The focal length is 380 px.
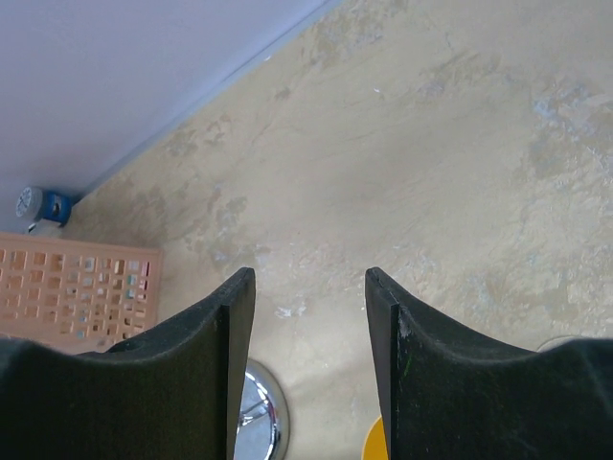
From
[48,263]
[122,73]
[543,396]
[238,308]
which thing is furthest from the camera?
[122,73]

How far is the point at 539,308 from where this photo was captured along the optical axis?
0.327m

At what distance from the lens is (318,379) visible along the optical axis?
1.393 feet

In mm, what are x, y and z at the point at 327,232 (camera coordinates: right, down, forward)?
(17, -3, 444)

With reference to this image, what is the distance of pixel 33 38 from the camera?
1.471 feet

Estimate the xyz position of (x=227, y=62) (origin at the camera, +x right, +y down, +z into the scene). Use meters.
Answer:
(-0.127, -0.256, 0.555)

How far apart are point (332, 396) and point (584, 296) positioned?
26.2 cm

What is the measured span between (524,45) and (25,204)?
0.831 metres

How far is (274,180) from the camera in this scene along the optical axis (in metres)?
0.494

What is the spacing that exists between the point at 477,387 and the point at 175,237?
575 mm

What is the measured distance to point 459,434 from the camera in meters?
0.062

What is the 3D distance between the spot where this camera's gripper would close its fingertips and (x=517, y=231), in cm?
27.2

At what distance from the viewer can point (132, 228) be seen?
0.634 m

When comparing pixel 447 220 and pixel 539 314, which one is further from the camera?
pixel 447 220

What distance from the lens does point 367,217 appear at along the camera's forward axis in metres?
0.421

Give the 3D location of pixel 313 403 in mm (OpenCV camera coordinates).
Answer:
(1, 191, 423)

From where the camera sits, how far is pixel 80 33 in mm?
458

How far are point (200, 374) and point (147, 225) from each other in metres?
0.592

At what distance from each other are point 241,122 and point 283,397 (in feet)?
1.219

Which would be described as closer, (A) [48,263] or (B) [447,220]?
(B) [447,220]

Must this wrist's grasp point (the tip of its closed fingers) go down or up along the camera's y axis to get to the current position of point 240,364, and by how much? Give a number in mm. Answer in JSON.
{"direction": "down", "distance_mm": 25}

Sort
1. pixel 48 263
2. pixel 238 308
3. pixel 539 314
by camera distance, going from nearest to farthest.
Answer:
pixel 238 308 → pixel 539 314 → pixel 48 263

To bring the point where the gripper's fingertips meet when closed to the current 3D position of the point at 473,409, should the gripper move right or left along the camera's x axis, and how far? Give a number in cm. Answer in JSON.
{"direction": "right", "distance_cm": 2.5}

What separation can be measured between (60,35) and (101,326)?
1.212 ft

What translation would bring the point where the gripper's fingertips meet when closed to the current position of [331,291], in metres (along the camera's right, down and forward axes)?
(0.023, 0.049, 0.281)

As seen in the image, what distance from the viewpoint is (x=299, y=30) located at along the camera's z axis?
509 millimetres

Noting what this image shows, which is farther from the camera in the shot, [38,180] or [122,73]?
[38,180]
